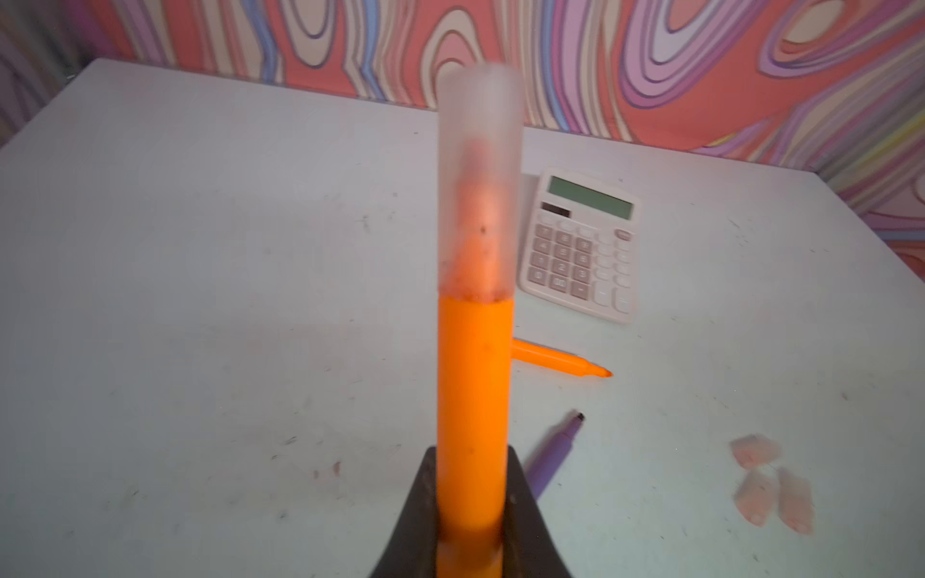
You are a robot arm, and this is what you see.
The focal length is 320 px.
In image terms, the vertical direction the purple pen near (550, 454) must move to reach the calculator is up.
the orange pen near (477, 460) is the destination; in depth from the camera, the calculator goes closer
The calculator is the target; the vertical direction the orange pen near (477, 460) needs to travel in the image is up.
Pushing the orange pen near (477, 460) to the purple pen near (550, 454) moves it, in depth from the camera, farther
